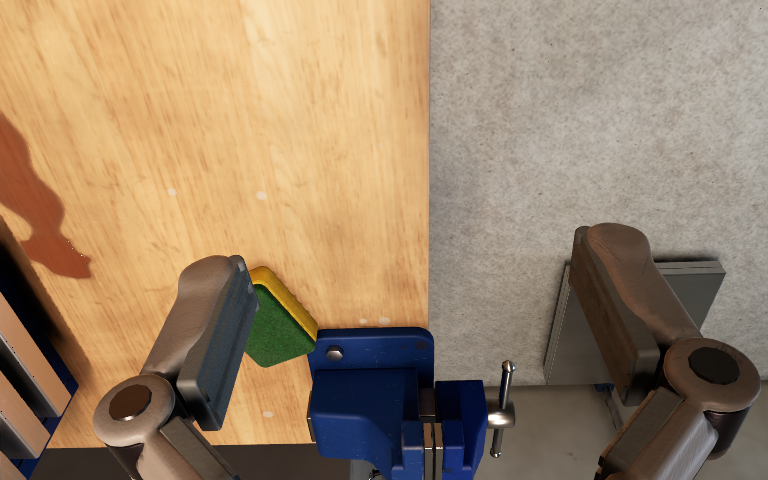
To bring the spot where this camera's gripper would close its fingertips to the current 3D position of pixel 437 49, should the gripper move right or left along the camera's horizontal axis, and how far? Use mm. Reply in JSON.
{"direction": "right", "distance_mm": 118}

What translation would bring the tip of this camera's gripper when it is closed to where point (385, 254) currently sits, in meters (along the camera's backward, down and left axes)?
(-0.364, 0.007, 0.004)

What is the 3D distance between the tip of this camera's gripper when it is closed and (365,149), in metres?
0.308

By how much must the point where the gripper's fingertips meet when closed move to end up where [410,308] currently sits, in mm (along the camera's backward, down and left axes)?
(-407, 61, -20)

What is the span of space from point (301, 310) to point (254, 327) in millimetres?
47

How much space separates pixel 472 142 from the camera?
139.8cm

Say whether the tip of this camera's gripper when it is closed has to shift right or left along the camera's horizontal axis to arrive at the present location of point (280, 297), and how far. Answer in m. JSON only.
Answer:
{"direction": "left", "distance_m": 0.099}

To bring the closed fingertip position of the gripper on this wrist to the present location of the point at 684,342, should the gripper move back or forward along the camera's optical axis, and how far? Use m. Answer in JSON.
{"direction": "back", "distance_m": 0.034}

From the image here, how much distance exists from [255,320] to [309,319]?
0.056 metres

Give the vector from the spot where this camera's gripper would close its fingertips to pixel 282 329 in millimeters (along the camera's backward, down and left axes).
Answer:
(-380, 77, 99)

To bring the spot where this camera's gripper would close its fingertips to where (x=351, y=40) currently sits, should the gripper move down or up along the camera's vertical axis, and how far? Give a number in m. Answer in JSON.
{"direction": "up", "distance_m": 0.140}

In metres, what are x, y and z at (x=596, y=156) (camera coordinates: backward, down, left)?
(-1.421, -0.219, -0.557)

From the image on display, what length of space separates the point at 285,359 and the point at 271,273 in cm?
9.3

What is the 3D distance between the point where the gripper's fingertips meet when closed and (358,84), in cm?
29.1

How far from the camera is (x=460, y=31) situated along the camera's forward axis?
4.012 feet

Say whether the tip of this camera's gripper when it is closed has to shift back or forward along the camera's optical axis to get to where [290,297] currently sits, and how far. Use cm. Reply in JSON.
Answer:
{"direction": "forward", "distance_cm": 38.7}

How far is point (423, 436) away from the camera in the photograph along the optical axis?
46.2 cm

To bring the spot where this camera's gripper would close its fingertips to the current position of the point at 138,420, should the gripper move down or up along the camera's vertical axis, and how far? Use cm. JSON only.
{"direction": "down", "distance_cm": 2.3}

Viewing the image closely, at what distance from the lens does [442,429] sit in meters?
0.466

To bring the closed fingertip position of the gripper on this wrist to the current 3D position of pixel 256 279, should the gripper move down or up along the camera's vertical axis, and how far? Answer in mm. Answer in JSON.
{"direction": "down", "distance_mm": 29}
